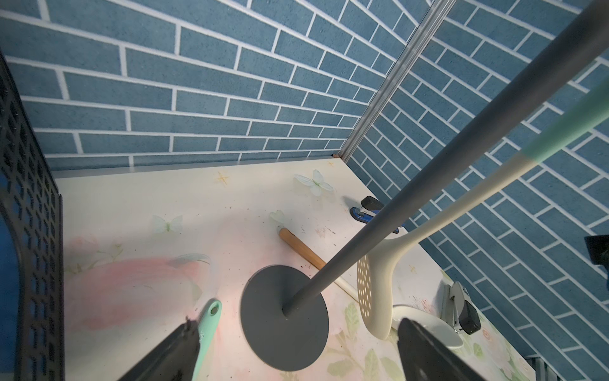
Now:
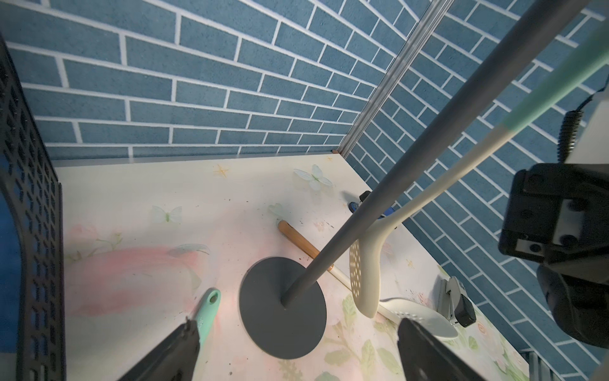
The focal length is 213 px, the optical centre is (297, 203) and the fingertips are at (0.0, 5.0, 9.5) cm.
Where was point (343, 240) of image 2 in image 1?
[351, 253]
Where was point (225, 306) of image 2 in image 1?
[226, 318]
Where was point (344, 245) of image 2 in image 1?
[353, 259]
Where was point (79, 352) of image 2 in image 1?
[79, 368]
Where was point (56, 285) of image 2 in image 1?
[56, 300]
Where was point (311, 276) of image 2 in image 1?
[316, 287]
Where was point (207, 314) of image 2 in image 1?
[208, 326]
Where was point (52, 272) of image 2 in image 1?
[51, 287]
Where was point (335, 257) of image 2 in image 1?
[343, 269]
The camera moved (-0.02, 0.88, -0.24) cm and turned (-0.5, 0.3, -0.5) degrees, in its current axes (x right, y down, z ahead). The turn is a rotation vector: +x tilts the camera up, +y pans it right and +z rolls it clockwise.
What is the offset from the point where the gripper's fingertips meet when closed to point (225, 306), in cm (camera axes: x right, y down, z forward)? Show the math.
Same point in image 1: (226, 318)
Lens distortion: small
Corrected for the turn = (226, 318) rotated by (0.5, -0.3, 0.5) degrees = (224, 315)
Shift in y = 315 - 306 = 9 px, too small to triangulate
Depth ~ 28.5 cm
Right of the camera ~ -9.7 cm
Down from the camera ~ 12.8 cm
Offset = (right, down, depth) - fingertips = (-9.7, 12.8, 28.5) - (0.0, 5.0, 9.5) = (-9.7, 7.8, 19.0) cm
Is that point where the fingertips would close? no
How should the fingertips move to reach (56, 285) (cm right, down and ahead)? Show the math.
Same point in image 1: (56, 300)
Lens distortion: small, but non-square pixels can throw off triangulation
Depth ~ 21.1 cm
Right of the camera ~ -24.0 cm
Down from the camera ~ 7.5 cm
Offset = (right, down, depth) - fingertips = (-24.0, 7.5, 21.1) - (0.0, 5.0, 9.5) = (-24.0, 2.5, 11.6) cm
Is that point where the fingertips would close? no
